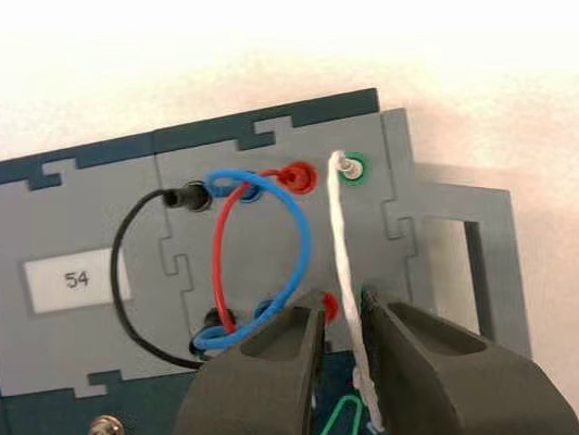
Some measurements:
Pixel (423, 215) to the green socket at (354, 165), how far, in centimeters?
It's about 3.6 cm.
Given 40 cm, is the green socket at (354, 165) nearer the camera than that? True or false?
True
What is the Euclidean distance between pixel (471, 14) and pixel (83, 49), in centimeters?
~23.6 cm
